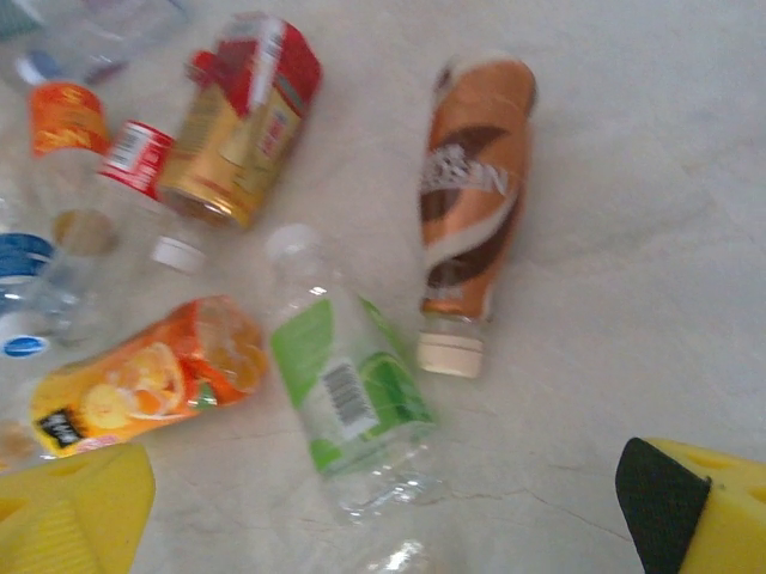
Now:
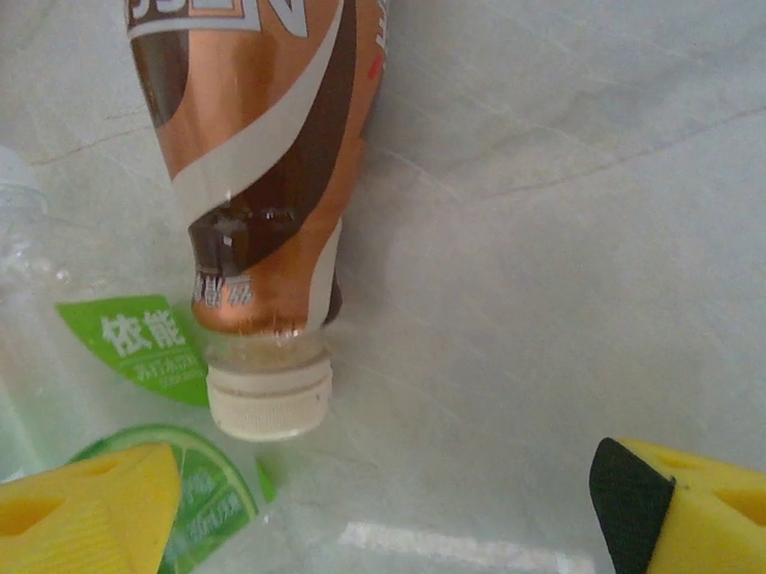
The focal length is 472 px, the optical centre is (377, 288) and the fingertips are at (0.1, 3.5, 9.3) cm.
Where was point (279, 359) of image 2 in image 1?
[461, 333]
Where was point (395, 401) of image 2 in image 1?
[511, 377]
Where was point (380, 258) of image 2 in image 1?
[507, 303]
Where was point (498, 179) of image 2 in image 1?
[571, 269]
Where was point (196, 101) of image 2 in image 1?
[453, 214]
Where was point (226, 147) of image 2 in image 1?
[459, 234]
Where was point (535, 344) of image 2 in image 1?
[590, 348]
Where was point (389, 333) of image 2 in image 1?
[509, 340]
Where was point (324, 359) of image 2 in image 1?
[481, 341]
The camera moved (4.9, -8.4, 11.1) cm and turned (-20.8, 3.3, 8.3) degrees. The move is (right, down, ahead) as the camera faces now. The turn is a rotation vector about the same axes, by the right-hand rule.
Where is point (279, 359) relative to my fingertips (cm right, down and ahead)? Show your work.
Match in image 1: (461, 333)
Lens distortion: small
With the camera's turn undone = (461, 333) rotated by (20.8, -3.3, -8.3) degrees = (429, 148)
Parallax in y = 148 - 359 = -211 px
Pixels from centre = 148 - 288 = -140 px
Depth = (focal length * move down - pixels from centre * move ahead) / parallax = (472 * (-8.4) - (-140) * 11.1) / (-211) = (-3964.8 - (-1554)) / (-211) = -2410.8 / (-211) = 11.4 cm
Right of the camera = (x - centre x) * depth / focal length = (279 - 377) * 11.4 / 472 = -2.4 cm
Down from the camera = (y - centre y) * depth / focal length = (359 - 288) * 11.4 / 472 = 1.7 cm
Offset = (right, down, depth) - fingertips = (-2.4, 1.7, 11.4) - (0.1, 3.5, 9.3) = (-2.5, -1.8, 2.1) cm
Between the fingers? no
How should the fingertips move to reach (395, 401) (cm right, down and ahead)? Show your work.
Match in image 1: (511, 377)
Lens distortion: small
With the camera's turn undone = (511, 377) rotated by (20.8, -3.3, -8.3) degrees = (481, 186)
Parallax in y = 186 - 401 = -215 px
Pixels from centre = 186 - 288 = -102 px
Depth = (focal length * move down - pixels from centre * move ahead) / parallax = (472 * (-8.4) - (-102) * 11.1) / (-215) = (-3964.8 - (-1132.2)) / (-215) = -2832.6 / (-215) = 13.2 cm
Right of the camera = (x - centre x) * depth / focal length = (395 - 377) * 13.2 / 472 = 0.5 cm
Down from the camera = (y - centre y) * depth / focal length = (401 - 288) * 13.2 / 472 = 3.2 cm
Offset = (right, down, depth) - fingertips = (0.5, 3.2, 13.2) - (0.1, 3.5, 9.3) = (0.4, -0.3, 3.9) cm
Between the fingers? no
